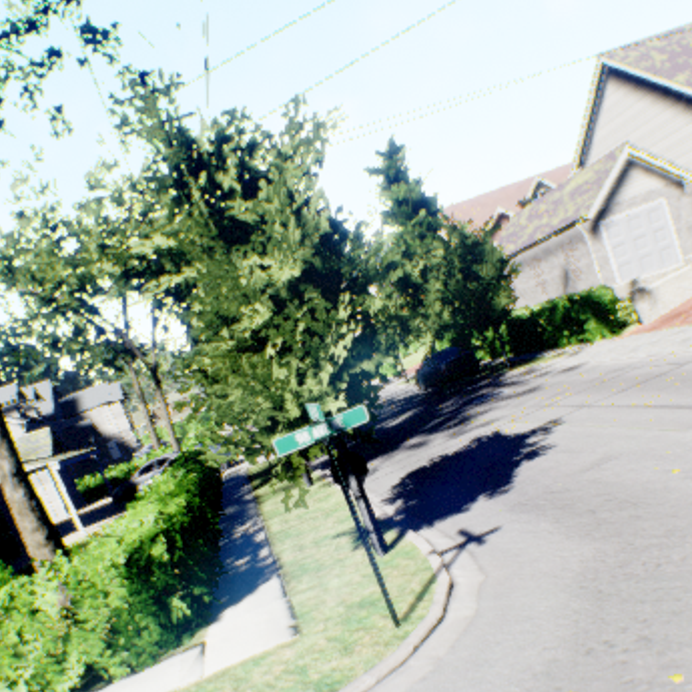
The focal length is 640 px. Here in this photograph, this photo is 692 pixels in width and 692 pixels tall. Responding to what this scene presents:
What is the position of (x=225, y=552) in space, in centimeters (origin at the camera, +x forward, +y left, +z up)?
(1262, 247, -427)

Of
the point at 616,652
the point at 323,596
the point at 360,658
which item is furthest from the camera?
the point at 323,596

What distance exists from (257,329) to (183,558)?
333 centimetres

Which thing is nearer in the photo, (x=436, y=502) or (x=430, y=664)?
(x=430, y=664)

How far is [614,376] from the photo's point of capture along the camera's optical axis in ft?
54.2

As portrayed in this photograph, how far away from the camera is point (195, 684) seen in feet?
21.8

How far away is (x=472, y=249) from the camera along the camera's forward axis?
2576 centimetres

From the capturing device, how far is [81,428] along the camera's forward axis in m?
67.0

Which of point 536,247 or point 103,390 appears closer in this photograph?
point 536,247

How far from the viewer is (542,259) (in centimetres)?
3407

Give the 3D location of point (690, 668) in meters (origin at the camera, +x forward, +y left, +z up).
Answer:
(4.13, -2.40, -2.24)

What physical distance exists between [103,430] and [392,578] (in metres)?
68.7

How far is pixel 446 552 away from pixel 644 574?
2974 millimetres

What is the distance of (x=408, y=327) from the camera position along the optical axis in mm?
34619

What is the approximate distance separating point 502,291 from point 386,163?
2301cm

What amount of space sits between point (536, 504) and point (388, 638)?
3.68 meters

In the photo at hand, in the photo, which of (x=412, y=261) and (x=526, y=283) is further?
(x=526, y=283)

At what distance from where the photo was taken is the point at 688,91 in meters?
31.6

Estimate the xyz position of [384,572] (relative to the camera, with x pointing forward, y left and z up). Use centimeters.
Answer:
(804, -50, -299)

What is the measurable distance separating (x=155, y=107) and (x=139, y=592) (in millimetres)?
5905

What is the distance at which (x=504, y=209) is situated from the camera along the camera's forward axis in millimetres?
57847

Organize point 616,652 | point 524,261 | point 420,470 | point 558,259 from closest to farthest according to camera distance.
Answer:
point 616,652 → point 420,470 → point 558,259 → point 524,261

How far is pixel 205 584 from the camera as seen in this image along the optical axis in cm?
893
